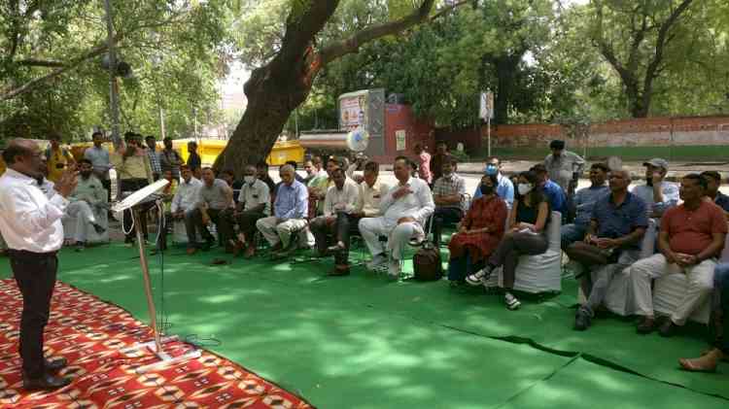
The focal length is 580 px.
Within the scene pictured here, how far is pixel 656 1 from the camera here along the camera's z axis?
21.6 m

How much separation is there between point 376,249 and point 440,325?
207 centimetres

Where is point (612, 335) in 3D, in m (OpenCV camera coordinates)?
(2.00, 1.06, 4.72)

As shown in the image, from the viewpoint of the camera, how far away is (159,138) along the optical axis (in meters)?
40.8

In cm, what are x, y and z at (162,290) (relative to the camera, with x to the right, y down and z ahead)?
(-211, 90, 610)

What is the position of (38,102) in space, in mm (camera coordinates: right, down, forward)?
(-10957, -3429, 19641)

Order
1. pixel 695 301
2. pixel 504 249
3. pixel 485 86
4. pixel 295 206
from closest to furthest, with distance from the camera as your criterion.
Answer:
1. pixel 695 301
2. pixel 504 249
3. pixel 295 206
4. pixel 485 86

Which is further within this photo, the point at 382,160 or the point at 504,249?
the point at 382,160

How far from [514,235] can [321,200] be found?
4.03m

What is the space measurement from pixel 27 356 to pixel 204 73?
45.7 ft

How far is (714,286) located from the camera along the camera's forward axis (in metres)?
4.36

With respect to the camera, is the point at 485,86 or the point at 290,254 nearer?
the point at 290,254

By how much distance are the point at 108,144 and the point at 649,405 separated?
2184 centimetres

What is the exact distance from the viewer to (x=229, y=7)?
44.0 ft

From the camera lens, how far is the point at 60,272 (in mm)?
7699

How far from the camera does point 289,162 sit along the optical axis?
8562mm

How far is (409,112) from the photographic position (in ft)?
92.4

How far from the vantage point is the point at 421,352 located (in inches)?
177

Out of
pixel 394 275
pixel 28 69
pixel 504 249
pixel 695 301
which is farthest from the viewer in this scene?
pixel 28 69

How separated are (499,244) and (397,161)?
5.78ft

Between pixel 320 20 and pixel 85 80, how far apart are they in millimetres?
9518

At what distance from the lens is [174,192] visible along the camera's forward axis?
1053 cm
